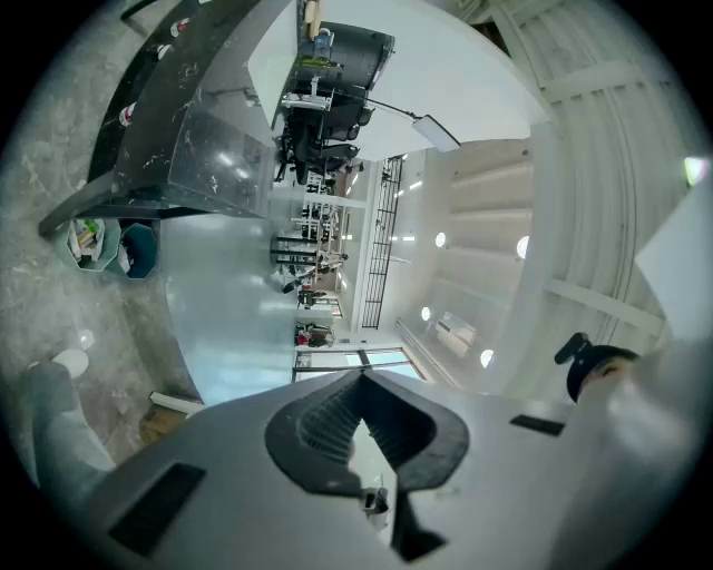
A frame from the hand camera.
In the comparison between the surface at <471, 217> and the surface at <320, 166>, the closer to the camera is the surface at <320, 166>.
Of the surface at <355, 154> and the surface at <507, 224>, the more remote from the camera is the surface at <507, 224>.
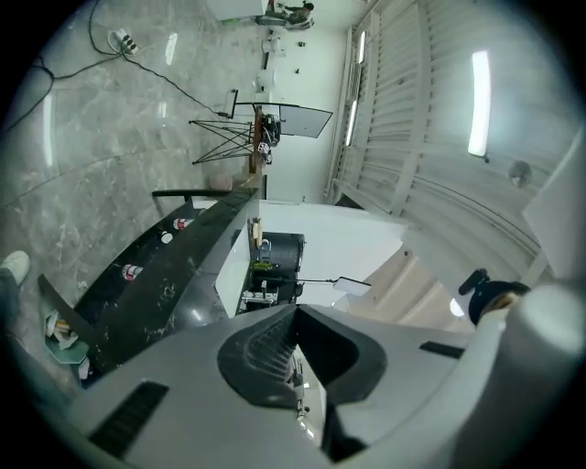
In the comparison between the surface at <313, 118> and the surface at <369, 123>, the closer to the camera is the surface at <313, 118>.
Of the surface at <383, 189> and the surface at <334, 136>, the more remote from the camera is the surface at <334, 136>.
